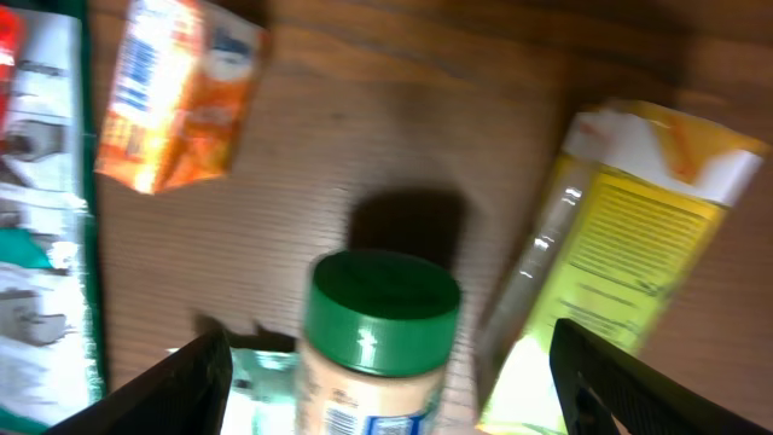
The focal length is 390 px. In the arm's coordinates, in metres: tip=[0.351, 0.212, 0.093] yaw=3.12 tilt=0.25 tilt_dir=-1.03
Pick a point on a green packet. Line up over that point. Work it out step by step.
Green packet: pixel (52, 361)
Going straight down, the gripper lands at: (412, 241)
Gap right in the image ≈ -0.209 m
Gap up in the image ≈ -0.081 m
Image right, in the arm's axes = (cos(yaw), sin(yaw)) = (cos(3.12), sin(3.12)) = (-1.000, 0.022)
Image up, in the arm's axes = (-sin(yaw), cos(yaw)) = (-0.022, -1.000)
Move = gap right * image right + gap up * image up = -0.209 * (-1.000, 0.022) + (-0.081) * (-0.022, -1.000) = (0.211, 0.076) m
Goal = tip + move = (0.351, 0.212) + (0.211, 0.076) = (0.562, 0.288) m
Length of the move = sqrt(0.211^2 + 0.076^2) = 0.224 m
Lined up already (within 0.02 m)? 0.224 >= 0.02, so no
